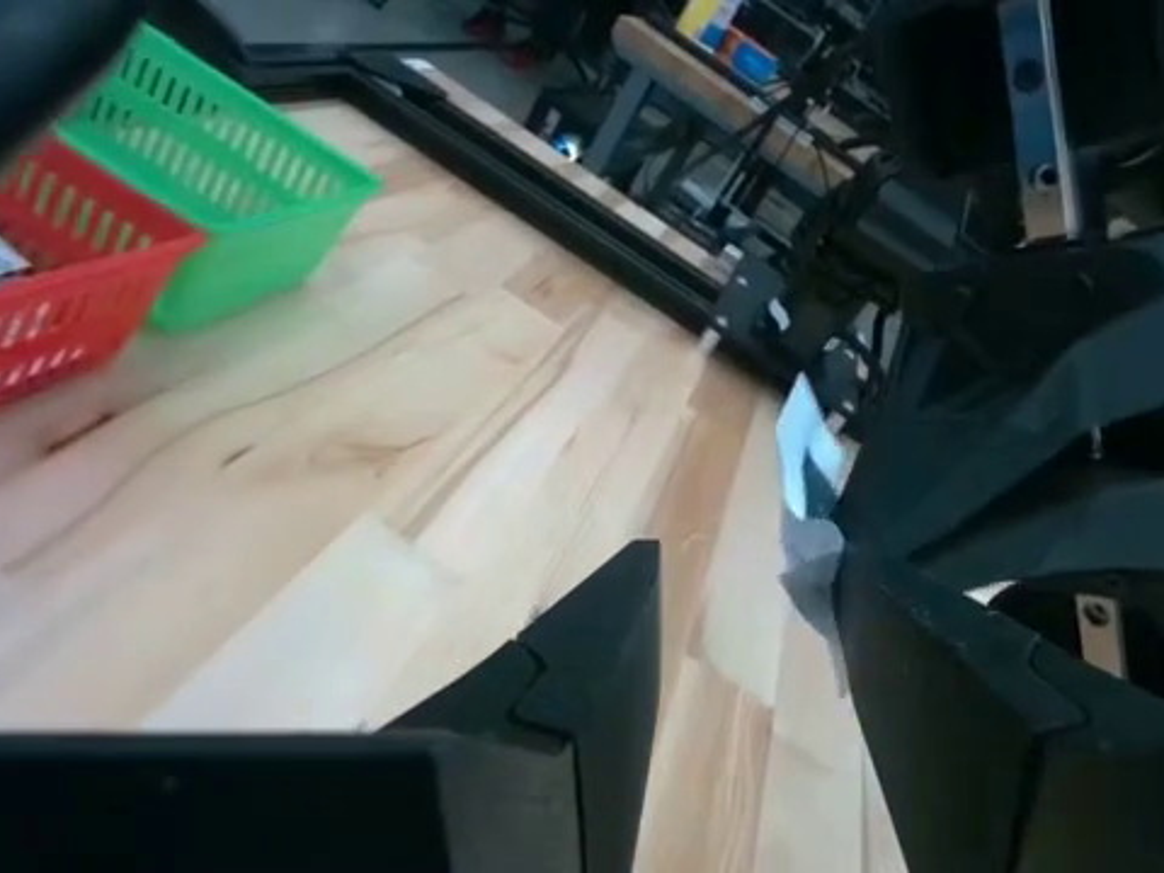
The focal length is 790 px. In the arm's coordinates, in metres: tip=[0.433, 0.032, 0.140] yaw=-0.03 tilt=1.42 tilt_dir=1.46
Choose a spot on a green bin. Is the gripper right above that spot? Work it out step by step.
Green bin: pixel (170, 122)
Where the gripper would land: below the image
Error right in the image ≈ -0.227 m
Error up in the image ≈ 0.290 m
Image right, in the arm's axes = (cos(yaw), sin(yaw)) = (cos(-0.03), sin(-0.03)) = (1.000, -0.030)
Image up, in the arm's axes = (-sin(yaw), cos(yaw)) = (0.030, 1.000)
Move = error right * image right + error up * image up = -0.227 * (1.000, -0.030) + 0.290 * (0.030, 1.000) = (-0.218, 0.297) m
New position = tip + move = (0.433, 0.032) + (-0.218, 0.297) = (0.215, 0.329) m
Length of the move = sqrt((-0.218)^2 + 0.297^2) = 0.368 m
Lined up (within 0.02 m)? 0.368 >= 0.02, so no
